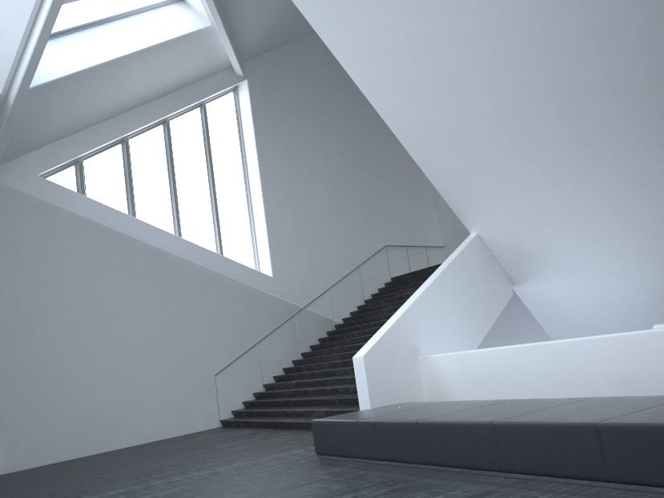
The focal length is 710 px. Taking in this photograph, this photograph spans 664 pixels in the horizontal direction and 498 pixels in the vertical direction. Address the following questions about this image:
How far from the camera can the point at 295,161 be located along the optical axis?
70.5 feet

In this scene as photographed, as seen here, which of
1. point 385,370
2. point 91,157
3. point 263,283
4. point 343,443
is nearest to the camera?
point 343,443

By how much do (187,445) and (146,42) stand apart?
8.95m

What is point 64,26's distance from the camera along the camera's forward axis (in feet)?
49.7

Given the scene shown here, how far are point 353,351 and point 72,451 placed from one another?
6.47 meters

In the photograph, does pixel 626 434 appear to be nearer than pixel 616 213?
Yes

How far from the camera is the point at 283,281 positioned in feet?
66.2

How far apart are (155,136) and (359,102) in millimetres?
8155

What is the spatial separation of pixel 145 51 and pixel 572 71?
9940 millimetres

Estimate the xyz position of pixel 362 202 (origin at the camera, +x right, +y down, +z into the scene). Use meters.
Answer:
(1.01, -1.55, 23.37)

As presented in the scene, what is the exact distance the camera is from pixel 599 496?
214 inches

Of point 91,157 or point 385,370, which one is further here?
point 91,157

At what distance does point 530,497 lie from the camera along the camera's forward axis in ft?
19.0

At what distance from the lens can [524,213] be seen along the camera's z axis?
14.8m

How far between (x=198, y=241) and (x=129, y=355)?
3.94 metres

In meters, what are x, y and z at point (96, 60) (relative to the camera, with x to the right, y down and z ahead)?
(-5.02, -4.02, 15.18)

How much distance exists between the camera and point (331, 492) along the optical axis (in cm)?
723

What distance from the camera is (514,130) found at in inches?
488

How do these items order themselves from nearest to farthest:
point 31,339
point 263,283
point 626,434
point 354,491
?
point 626,434 → point 354,491 → point 31,339 → point 263,283

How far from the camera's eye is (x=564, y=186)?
13.0m

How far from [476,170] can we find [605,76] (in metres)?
4.56

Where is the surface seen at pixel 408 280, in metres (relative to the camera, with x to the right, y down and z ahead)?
(2.32, 0.96, 21.59)

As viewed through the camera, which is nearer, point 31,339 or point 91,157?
point 31,339
